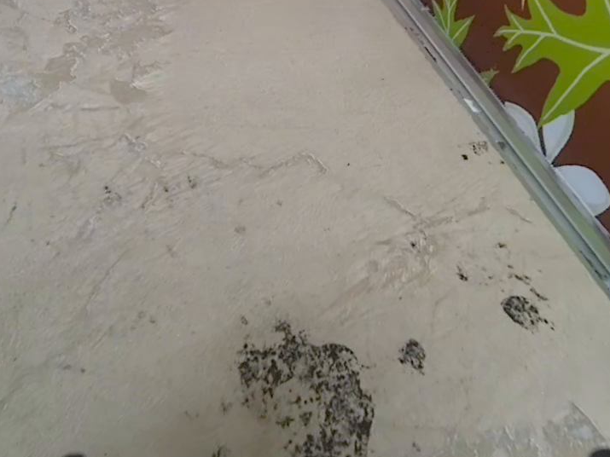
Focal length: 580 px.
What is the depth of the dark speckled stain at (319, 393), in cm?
22.0
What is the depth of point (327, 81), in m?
0.333
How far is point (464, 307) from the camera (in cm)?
25.5
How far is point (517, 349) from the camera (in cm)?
24.7
